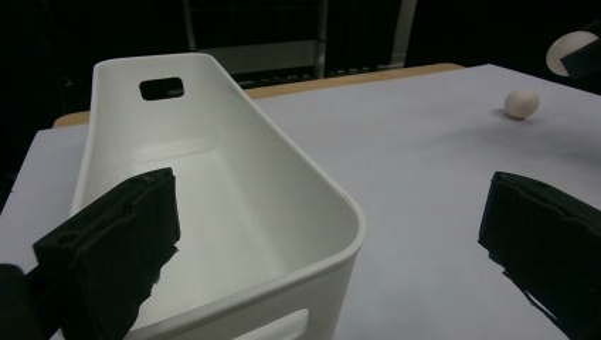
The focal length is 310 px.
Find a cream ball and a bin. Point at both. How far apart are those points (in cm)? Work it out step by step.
Cream ball: at (522, 104), depth ≈ 41.0 cm
Bin: at (214, 176), depth ≈ 29.4 cm
Gap across the image ≈ 39.2 cm
Depth gap = 41.0 - 29.4 = 11.6 cm
Distance = sqrt(gap across the image^2 + depth gap^2) = sqrt(39.2^2 + 11.6^2) = 40.9 cm
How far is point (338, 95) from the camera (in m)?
0.485
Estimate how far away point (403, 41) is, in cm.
273.6
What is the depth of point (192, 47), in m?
1.582
